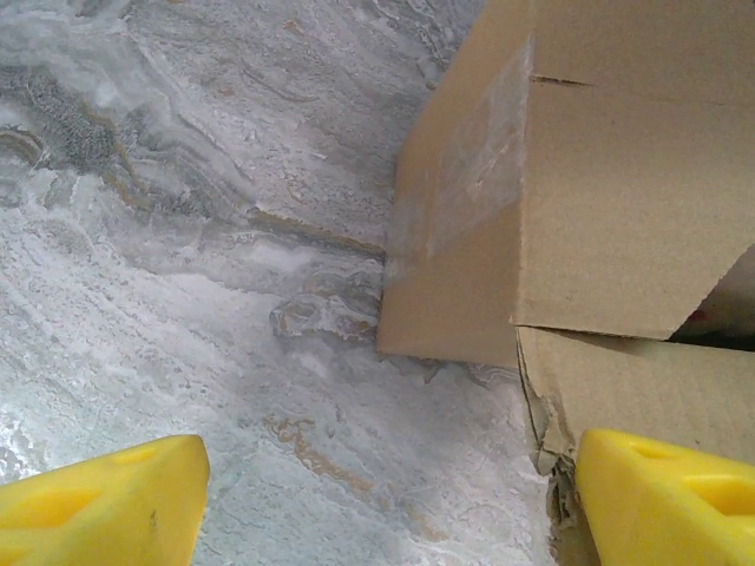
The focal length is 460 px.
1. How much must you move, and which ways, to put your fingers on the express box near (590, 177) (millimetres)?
Move the gripper 52mm to the right, 45mm up and 52mm forward.
